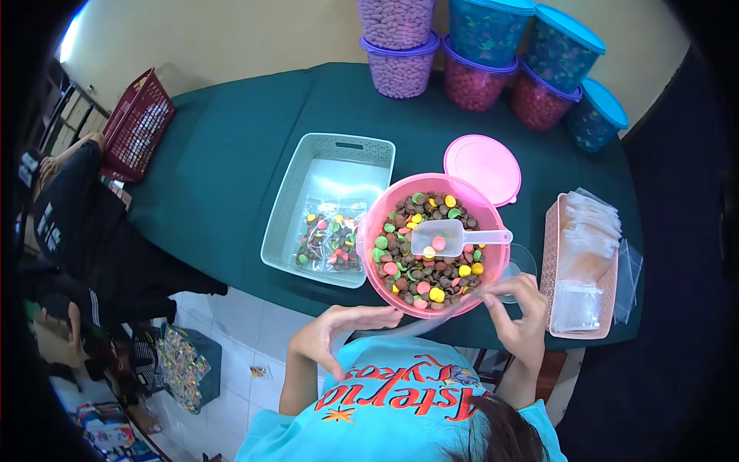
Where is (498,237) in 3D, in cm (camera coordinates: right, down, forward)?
(17.3, 1.9, 30.0)

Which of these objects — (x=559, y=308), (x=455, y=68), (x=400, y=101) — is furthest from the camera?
(x=400, y=101)

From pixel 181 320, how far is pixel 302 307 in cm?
164.2

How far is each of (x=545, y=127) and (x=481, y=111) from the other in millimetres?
209

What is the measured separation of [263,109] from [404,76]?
1.609 feet

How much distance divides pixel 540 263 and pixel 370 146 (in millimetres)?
478

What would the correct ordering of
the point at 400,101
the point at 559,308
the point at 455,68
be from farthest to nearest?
the point at 400,101
the point at 455,68
the point at 559,308

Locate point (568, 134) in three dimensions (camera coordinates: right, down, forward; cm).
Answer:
(60.3, -28.0, 51.4)

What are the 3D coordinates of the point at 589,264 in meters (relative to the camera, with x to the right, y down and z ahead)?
(0.510, 0.098, 0.381)

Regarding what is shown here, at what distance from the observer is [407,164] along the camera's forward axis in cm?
54.9

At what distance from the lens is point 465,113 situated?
0.582 meters

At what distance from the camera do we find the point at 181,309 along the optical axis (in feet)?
4.138

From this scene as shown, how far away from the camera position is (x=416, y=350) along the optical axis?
0.329 metres

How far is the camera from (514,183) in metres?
0.497

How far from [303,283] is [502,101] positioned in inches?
30.23

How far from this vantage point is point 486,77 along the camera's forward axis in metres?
0.477

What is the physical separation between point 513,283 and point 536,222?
0.374 meters

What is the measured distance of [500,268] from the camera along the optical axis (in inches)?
11.40

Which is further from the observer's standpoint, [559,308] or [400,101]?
[400,101]

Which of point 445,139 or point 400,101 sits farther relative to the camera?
point 400,101

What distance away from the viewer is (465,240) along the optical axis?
315 mm

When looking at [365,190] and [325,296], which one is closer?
[325,296]

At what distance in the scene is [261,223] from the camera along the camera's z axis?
1.797ft
